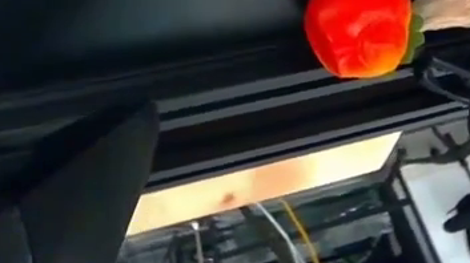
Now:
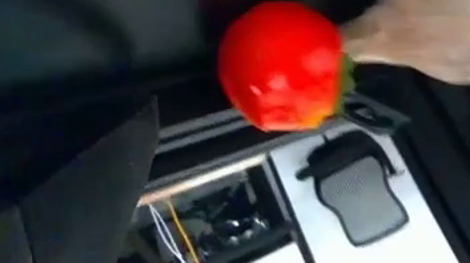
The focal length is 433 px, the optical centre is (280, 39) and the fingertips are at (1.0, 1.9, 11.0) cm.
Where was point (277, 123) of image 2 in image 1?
[350, 68]
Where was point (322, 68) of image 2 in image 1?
[388, 18]
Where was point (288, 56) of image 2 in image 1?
[356, 7]
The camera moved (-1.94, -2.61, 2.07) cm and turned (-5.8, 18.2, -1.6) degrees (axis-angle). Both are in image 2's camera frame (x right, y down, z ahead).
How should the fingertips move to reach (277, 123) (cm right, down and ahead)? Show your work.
Match in image 1: (350, 68)
Lens distortion: small
With the camera's turn undone = (350, 68) rotated by (5.8, -18.2, 1.6) degrees = (211, 24)
Disparity in y = 24 - 123 = -99 px
Pixels from centre = 24 - 39 = -15 px
Depth = (focal length × move down - pixels from centre × move ahead) / disparity = (433 × (-2.61) - (-15) × 2.07) / (-99) = (-1130.13 - (-31.05)) / (-99) = -1099.08 / (-99) = 11.1 cm
Right of the camera = (x - centre x) × depth / focal length = (277 - 280) × 11.1 / 433 = -0.1 cm
Down from the camera = (y - centre y) × depth / focal length = (123 - 39) × 11.1 / 433 = 2.2 cm
From the fingertips = (right, down, depth) - fingertips = (-0.1, 2.2, 11.1) - (1.0, 1.9, 11.0) = (-1.1, 0.3, 0.1) cm
Between the fingers? yes
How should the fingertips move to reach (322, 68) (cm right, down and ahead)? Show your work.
Match in image 1: (388, 18)
Lens distortion: small
With the camera's turn undone = (388, 18) rotated by (5.8, -18.2, 1.6) degrees = (250, -24)
Disparity in y = -24 - 68 = -92 px
Pixels from centre = -24 - 39 = -63 px
Depth = (focal length × move down - pixels from centre × move ahead) / disparity = (433 × (-2.61) - (-63) × 2.07) / (-92) = (-1130.13 - (-130.41)) / (-92) = -999.72 / (-92) = 10.9 cm
Right of the camera = (x - centre x) × depth / focal length = (322 - 280) × 10.9 / 433 = 1.1 cm
Down from the camera = (y - centre y) × depth / focal length = (68 - 39) × 10.9 / 433 = 0.7 cm
From the fingertips = (right, down, depth) - fingertips = (1.1, 0.7, 10.9) - (1.0, 1.9, 11.0) = (0.1, -1.2, -0.1) cm
Between the fingers? maybe
